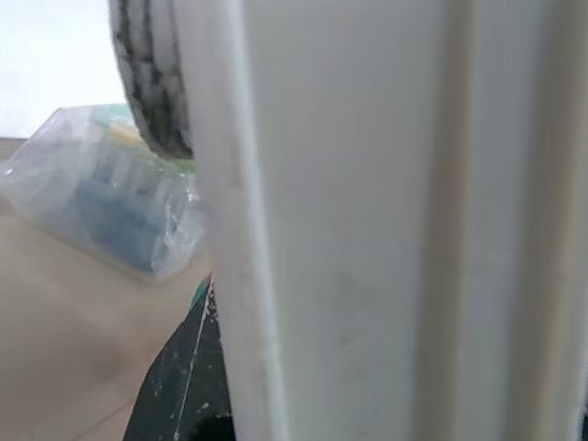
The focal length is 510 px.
From the viewpoint, pixel 30,426 is farther than pixel 407,160 by approximately 9.8 inches.
From the viewpoint, pixel 9,247 is farther than pixel 72,437 by approximately 5.9 inches.
The distance from pixel 366,414 to pixel 103,260 is 18.8 inches.
The distance from the camera to pixel 155,401 comes out to 2.5 inches.
Of the two, pixel 366,414 and pixel 103,260, the farther is pixel 103,260.
The direct distance between pixel 9,247 and pixel 30,426 works out to 8.2 inches.
Measured in 3D, the distance from pixel 72,437 to pixel 407,160 is 12.8 inches.
